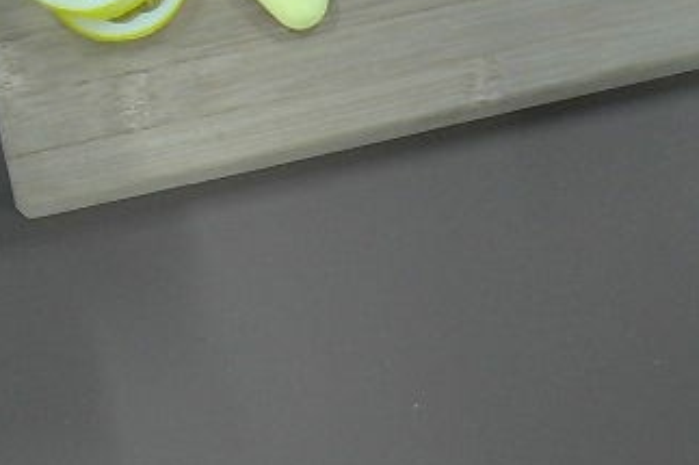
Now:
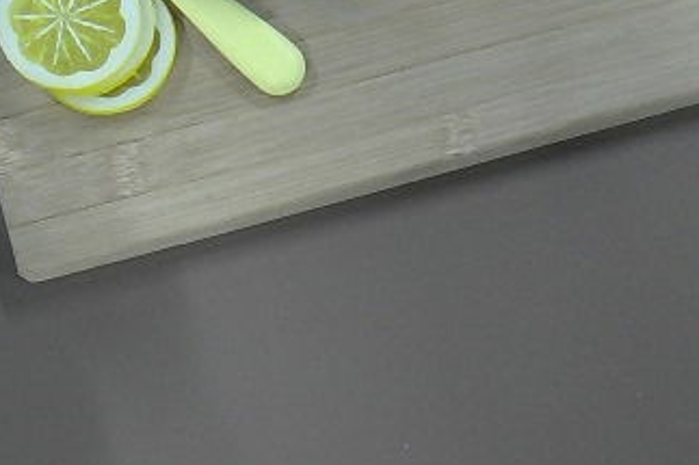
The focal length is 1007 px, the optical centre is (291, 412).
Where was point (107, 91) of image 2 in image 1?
[116, 16]
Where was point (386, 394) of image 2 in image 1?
[397, 351]
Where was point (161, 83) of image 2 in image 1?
[174, 10]
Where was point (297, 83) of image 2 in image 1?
[318, 17]
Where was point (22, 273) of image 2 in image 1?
[20, 207]
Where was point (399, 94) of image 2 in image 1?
[425, 34]
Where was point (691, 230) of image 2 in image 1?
out of view
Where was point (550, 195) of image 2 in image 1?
[576, 150]
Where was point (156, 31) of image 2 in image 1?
out of view
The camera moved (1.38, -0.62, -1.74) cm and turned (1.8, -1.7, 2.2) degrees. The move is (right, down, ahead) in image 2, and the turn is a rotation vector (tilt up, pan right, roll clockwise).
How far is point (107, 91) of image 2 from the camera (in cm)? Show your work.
Match in image 1: (116, 16)
Lens distortion: small
Without the rotation = (116, 16) rotated by (-1.8, 1.7, -2.2) degrees = (134, 60)
Disparity in y = 60 - 91 = -31 px
Pixels from centre = 60 - 412 = -352 px
Depth = (focal length * move down - pixels from centre * move ahead) / disparity = (1007 * (-0.62) - (-352) * (-1.74)) / (-31) = (-624.34 - 612.48) / (-31) = -1236.82 / (-31) = 39.9 cm
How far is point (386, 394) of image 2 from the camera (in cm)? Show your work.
Match in image 1: (397, 351)
Lens distortion: small
Without the rotation = (397, 351) rotated by (-1.8, 1.7, -2.2) degrees = (425, 378)
Disparity in x = 425 - 386 = 39 px
Pixels from centre = 425 - 291 = 134 px
Depth = (focal length * move right - pixels from centre * move ahead) / disparity = (1007 * 1.38 - 134 * (-1.74)) / 39 = (1389.66 - (-233.16)) / 39 = 1622.82 / 39 = 41.6 cm
